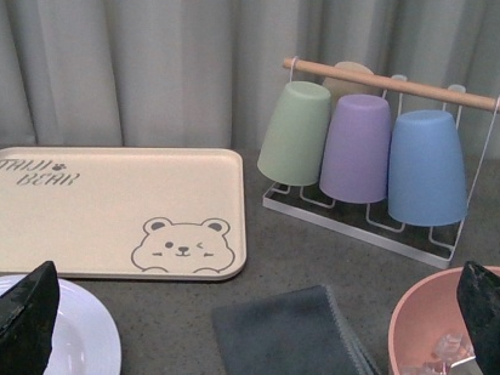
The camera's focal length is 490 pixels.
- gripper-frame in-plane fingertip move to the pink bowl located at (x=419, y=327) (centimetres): right by 16 / down by 24
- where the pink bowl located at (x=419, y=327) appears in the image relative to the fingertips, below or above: below
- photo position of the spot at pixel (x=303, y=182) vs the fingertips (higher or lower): higher
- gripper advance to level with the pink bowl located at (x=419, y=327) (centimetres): 19
